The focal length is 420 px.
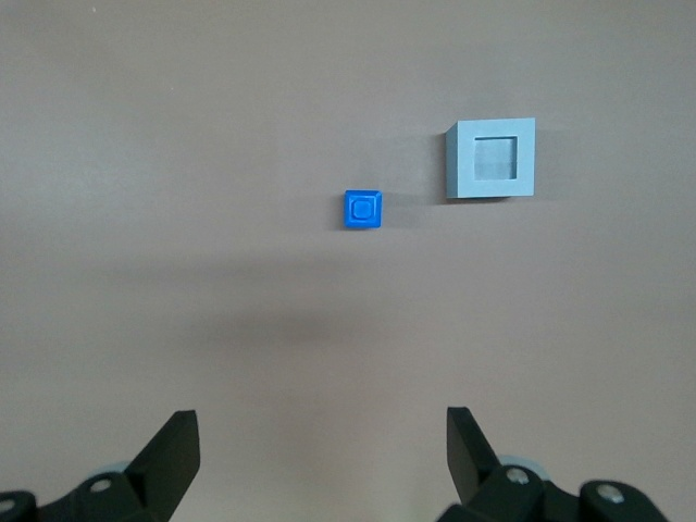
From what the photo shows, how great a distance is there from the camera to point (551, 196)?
1.890 ft

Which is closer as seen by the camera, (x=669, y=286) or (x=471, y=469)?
(x=471, y=469)

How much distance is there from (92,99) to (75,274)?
25.5 centimetres

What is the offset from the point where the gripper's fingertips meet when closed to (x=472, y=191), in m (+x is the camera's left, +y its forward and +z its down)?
(-0.153, 0.346, -0.137)

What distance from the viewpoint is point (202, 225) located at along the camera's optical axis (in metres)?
0.602

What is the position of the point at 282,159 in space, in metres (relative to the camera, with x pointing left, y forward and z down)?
(0.099, 0.585, -0.143)

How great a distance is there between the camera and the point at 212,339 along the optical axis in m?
0.624

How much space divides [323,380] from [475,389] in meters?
0.226

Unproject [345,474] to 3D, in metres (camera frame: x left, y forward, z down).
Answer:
(0.012, 0.644, 0.329)

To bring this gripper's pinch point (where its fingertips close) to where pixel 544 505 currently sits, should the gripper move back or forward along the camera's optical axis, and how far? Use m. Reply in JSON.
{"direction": "back", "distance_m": 0.065}

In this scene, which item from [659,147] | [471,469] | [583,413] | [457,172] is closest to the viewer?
[471,469]

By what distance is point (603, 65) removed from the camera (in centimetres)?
55.2

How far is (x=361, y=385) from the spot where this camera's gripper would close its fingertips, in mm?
487

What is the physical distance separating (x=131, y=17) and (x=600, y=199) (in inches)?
27.26

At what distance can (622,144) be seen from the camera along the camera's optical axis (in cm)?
56.3

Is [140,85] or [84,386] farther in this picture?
[84,386]

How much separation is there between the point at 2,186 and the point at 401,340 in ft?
2.053

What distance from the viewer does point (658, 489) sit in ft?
2.053

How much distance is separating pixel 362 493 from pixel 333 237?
40.0 cm

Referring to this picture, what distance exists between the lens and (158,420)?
64.5cm

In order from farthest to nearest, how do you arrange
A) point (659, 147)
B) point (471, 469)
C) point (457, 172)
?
point (659, 147) > point (457, 172) > point (471, 469)

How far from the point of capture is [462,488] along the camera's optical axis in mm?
126

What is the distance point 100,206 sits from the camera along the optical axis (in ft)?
1.983

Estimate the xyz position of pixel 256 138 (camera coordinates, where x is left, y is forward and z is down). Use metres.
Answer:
(0.135, 0.583, -0.172)

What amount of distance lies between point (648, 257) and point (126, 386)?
2.591 ft

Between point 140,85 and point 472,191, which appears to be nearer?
point 472,191

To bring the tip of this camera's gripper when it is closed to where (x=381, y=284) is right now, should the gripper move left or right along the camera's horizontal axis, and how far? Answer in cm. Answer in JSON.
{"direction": "right", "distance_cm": 5.0}
